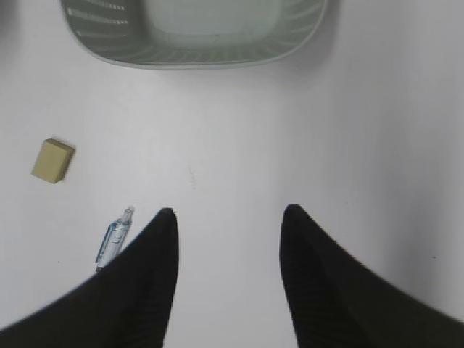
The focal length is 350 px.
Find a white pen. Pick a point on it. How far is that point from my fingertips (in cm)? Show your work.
Where the fingertips would meet: pixel (230, 235), depth ~ 12.1 cm
White pen: pixel (117, 232), depth ~ 30.7 cm
Ahead = object depth - fingertip depth = 30.7 - 12.1 = 18.6 cm
Right of the fingertips ~ -9.9 cm
Down from the fingertips ~ 3.6 cm
Distance = sqrt(ahead**2 + right**2 + down**2) = sqrt(18.6**2 + (-9.9)**2 + 3.6**2) = 21.4 cm
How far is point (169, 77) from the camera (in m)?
0.284
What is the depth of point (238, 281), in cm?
32.6
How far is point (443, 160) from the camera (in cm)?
29.9
